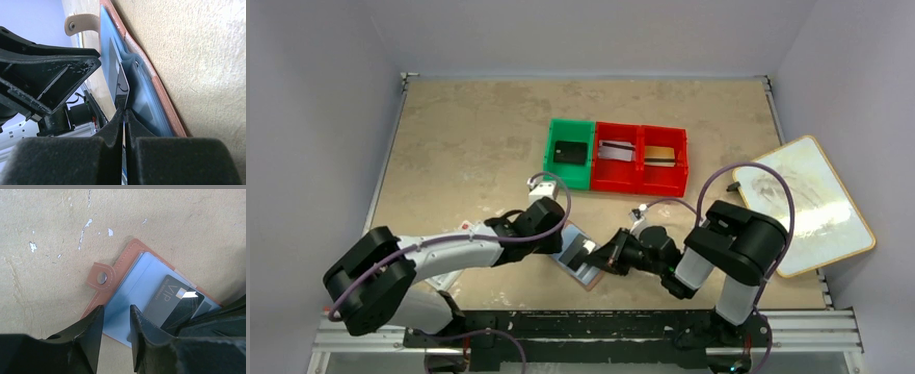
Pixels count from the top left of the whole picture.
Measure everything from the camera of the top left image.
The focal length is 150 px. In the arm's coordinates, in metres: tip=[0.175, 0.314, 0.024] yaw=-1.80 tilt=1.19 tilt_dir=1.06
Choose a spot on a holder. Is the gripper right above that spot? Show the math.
Holder: pixel (153, 88)
Spot straight below the gripper: (138, 106)
Offset right in the image ≈ 0.030 m
Offset up in the image ≈ 0.042 m
Image right, in the arm's axes = (cos(yaw), sin(yaw)) = (cos(-1.80), sin(-1.80)) = (-0.227, -0.974)
Image up, in the arm's axes = (-sin(yaw), cos(yaw)) = (0.974, -0.227)
Move = offset right × image right + offset up × image up = 0.030 × (-0.227, -0.974) + 0.042 × (0.974, -0.227) = (0.034, -0.039) m
New position = tip + move = (0.175, 0.314) + (0.034, -0.039) = (0.209, 0.275) m
Distance to move = √(0.034² + (-0.039)²) = 0.052 m
Lined up (within 0.02 m)? 0.052 ≥ 0.02, so no
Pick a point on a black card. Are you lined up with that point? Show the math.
Black card: pixel (117, 82)
Spot straight below the gripper: (138, 106)
Offset right in the image ≈ -0.017 m
Offset up in the image ≈ 0.022 m
Image right, in the arm's axes = (cos(yaw), sin(yaw)) = (cos(-1.80), sin(-1.80)) = (-0.227, -0.974)
Image up, in the arm's axes = (-sin(yaw), cos(yaw)) = (0.974, -0.227)
Move = offset right × image right + offset up × image up = -0.017 × (-0.227, -0.974) + 0.022 × (0.974, -0.227) = (0.025, 0.012) m
New position = tip + move = (0.175, 0.314) + (0.025, 0.012) = (0.200, 0.326) m
Distance to move = √(0.025² + 0.012²) = 0.028 m
Lined up (within 0.02 m)? 0.028 ≥ 0.02, so no
